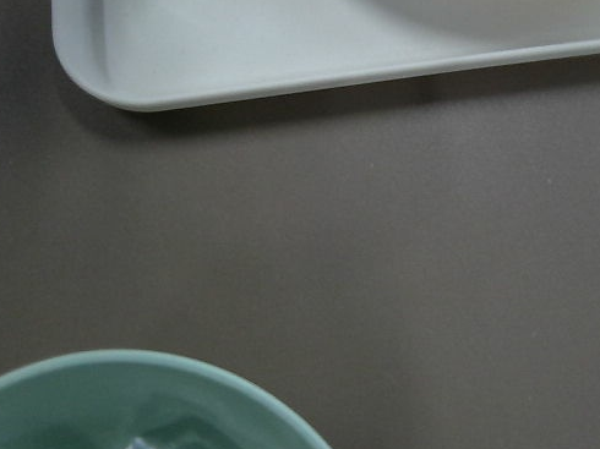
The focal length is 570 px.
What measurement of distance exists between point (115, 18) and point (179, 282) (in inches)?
4.19

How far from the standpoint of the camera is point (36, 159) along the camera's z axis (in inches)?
8.26

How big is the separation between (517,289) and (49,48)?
7.72 inches

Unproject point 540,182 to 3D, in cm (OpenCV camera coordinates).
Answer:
(8.7, -1.5, 20.3)

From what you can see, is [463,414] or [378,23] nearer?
[463,414]

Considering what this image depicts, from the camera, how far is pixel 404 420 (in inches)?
7.29

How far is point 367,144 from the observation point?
0.682 ft

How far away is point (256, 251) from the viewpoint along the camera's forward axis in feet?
0.655

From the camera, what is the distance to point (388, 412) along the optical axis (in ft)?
0.610

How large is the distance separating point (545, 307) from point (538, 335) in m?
0.010

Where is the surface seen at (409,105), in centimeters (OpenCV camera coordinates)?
(4.1, -4.5, 21.1)

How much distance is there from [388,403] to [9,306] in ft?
0.437

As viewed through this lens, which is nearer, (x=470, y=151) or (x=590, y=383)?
(x=590, y=383)

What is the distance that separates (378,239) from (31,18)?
160 mm

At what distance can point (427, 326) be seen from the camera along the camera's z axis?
0.630 ft

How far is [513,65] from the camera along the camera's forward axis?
0.701 feet

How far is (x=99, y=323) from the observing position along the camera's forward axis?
19.5 cm

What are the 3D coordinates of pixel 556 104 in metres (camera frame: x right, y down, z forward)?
(0.096, -0.045, 0.210)

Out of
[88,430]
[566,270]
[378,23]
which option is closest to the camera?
[88,430]

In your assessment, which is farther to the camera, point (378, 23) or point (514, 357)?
point (378, 23)

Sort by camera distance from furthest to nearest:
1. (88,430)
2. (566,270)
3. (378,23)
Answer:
(378,23) → (566,270) → (88,430)

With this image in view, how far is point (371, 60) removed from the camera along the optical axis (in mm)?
214

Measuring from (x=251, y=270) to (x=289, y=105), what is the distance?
2.52 inches
